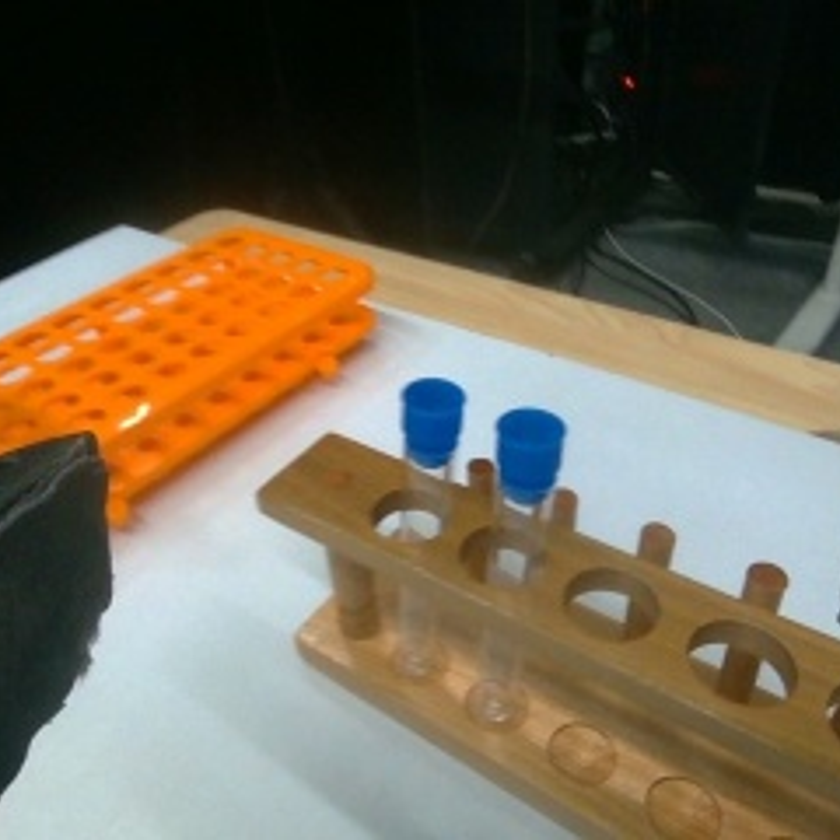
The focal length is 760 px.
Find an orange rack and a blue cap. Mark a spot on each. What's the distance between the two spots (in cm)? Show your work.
Orange rack: at (169, 355), depth ≈ 36.6 cm
Blue cap: at (432, 397), depth ≈ 19.0 cm
Difference across the image ≈ 12.1 cm
Depth difference = 36.6 - 19.0 = 17.6 cm
Straight-line distance = sqrt(difference across the image^2 + depth difference^2) = sqrt(12.1^2 + 17.6^2) = 21.4 cm
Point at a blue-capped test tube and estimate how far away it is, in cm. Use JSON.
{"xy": [530, 428], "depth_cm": 17.6}
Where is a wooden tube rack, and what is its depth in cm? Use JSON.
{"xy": [617, 771], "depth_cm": 22.0}
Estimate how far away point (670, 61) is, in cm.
185.7
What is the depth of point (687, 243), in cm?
187.0
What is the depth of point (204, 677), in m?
0.28
